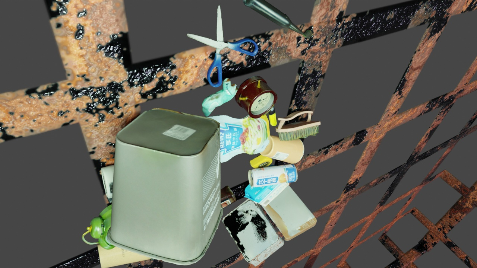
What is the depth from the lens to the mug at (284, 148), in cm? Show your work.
Opposite edges: (267, 145), (303, 155)
Physical span across the line of sight ~ 10.5 cm
Span in pixels = sqrt((303 - 267)**2 + (155 - 145)**2) = 37 px
Focal length ~ 340 px
Distance from the camera = focal length * physical span / span in pixels = 340 * 10.5 / 37 = 96.5 cm
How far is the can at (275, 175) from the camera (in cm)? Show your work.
Opposite edges: (248, 179), (297, 172)
Physical span across the line of sight ~ 14.3 cm
Span in pixels = sqrt((297 - 248)**2 + (179 - 172)**2) = 49 px
Distance from the camera = focal length * physical span / span in pixels = 340 * 14.3 / 49 = 99.2 cm
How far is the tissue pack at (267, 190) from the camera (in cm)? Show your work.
Opposite edges: (246, 186), (287, 186)
Physical span across the line of sight ~ 12.9 cm
Span in pixels = 287 - 246 = 41 px
Distance from the camera = focal length * physical span / span in pixels = 340 * 12.9 / 41 = 107.0 cm
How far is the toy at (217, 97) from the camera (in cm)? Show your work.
Opposite edges: (204, 115), (235, 84)
Physical span across the line of sight ~ 9.1 cm
Span in pixels = sqrt((235 - 204)**2 + (115 - 84)**2) = 44 px
Distance from the camera = focal length * physical span / span in pixels = 340 * 9.1 / 44 = 70.3 cm
